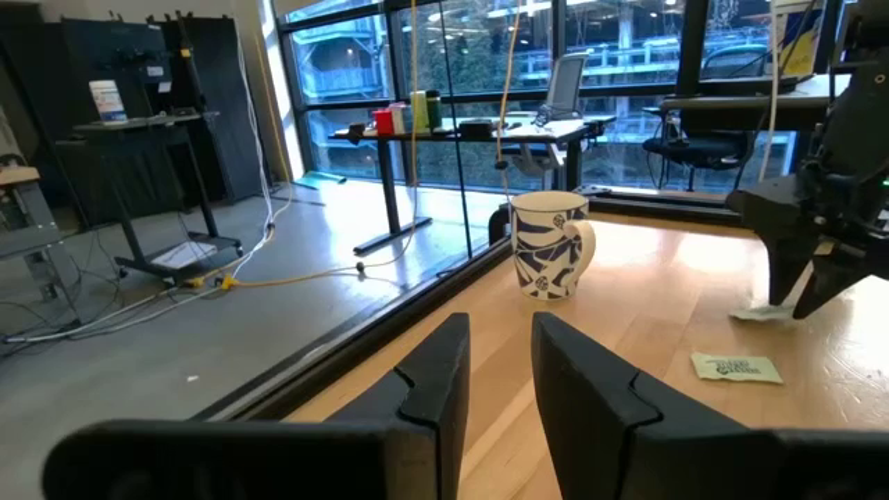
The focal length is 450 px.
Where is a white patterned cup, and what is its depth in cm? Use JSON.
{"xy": [553, 236], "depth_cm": 47.2}
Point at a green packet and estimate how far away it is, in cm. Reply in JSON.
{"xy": [739, 368], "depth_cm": 38.2}
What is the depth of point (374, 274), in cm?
268.6
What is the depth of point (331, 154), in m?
4.676
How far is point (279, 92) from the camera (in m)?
4.442
